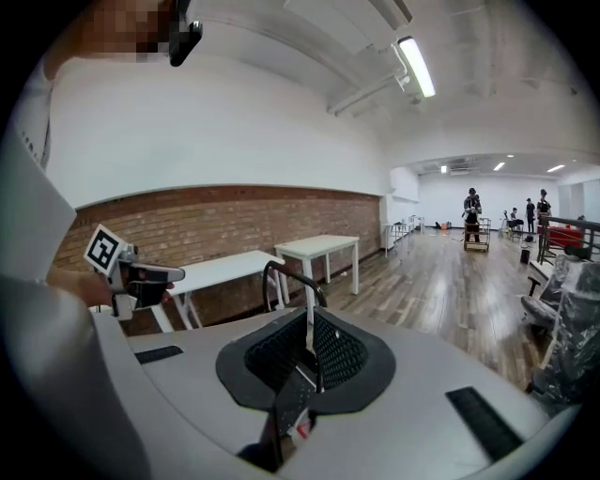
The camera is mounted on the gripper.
Distance from the spot at pixel <322, 250> to the spot at pixel <319, 128>? Use m.
1.7 meters.
Hey, which is nearer the camera, the spot at pixel <189, 193> or the spot at pixel <319, 128>?
The spot at pixel <189, 193>.
Estimate the distance from the camera to the spot at pixel <367, 251>. Use m.
2.9 meters.
Give me the direct distance from the spot at pixel <349, 286> to the spot at pixel <330, 196>. Use m.
1.4 meters.
Who is nearer to the camera, the spot at pixel <285, 258> or the spot at pixel <322, 250>?
The spot at pixel <322, 250>.
How far apart are the spot at pixel <189, 193> and the spot at pixel <285, 258> in real space, point to point? Use m.
1.2 meters.
